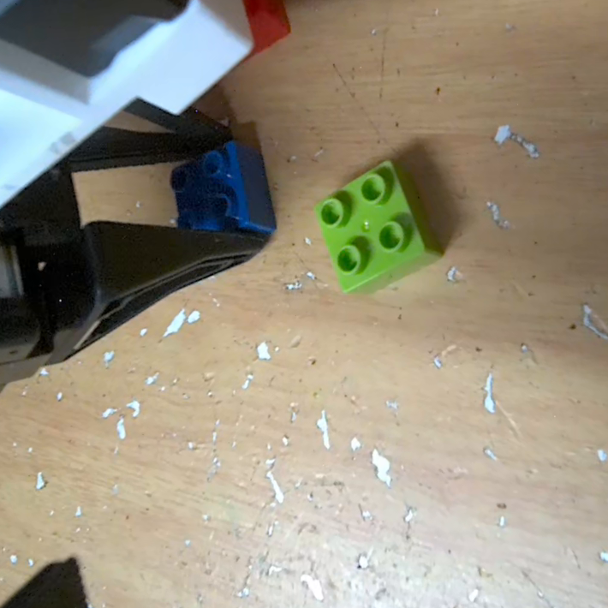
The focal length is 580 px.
[INFO] estimated width of the lime brick: 33 mm
[INFO] depth at the lime brick: 188 mm
